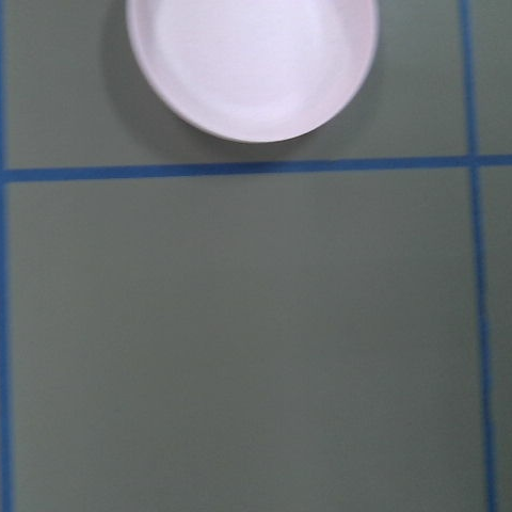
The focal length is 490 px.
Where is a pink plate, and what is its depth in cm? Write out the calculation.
Location: (250, 69)
Edge pixels: (143, 71), (368, 71)
Size in the image = 368 − 143 = 225 px
Real size ≈ 18.0 cm
Depth = focal length × real size / size in the image = 490 × 18.0 / 225 = 39.2 cm
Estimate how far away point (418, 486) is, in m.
0.428
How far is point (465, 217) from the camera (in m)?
0.441
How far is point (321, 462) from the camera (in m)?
0.415
